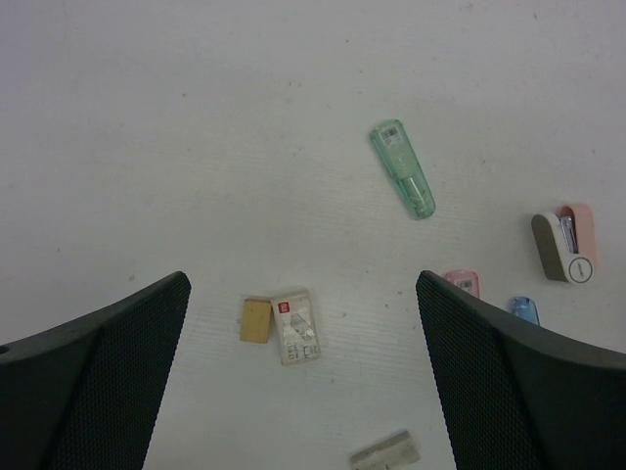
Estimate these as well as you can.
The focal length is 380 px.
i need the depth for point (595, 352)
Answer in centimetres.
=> 7.4 centimeters.
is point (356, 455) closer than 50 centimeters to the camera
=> Yes.
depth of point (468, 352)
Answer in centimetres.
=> 10.3 centimeters.
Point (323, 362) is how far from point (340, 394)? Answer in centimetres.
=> 3.0 centimeters.
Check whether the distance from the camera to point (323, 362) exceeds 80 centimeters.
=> No.
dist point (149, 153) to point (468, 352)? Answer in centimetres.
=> 28.8 centimeters.
